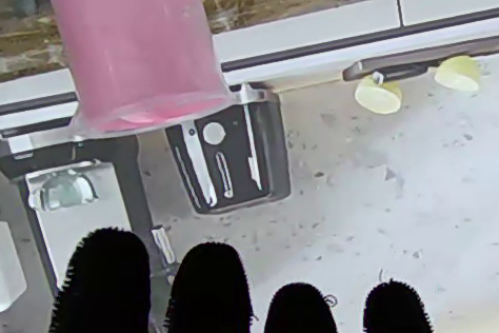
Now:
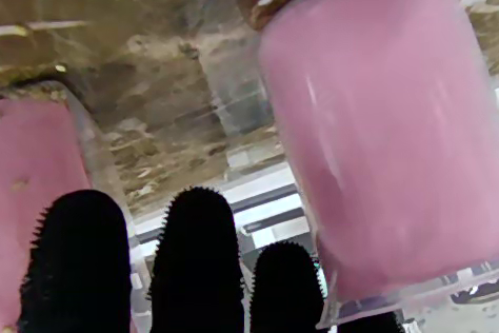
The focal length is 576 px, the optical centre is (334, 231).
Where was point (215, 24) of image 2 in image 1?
out of view
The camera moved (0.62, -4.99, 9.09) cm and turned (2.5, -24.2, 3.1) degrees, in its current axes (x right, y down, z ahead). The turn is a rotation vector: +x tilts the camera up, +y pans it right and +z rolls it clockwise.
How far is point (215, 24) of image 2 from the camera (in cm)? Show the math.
In image 1: out of view, so can't triangulate
Estimated depth ≈ 14.7 cm
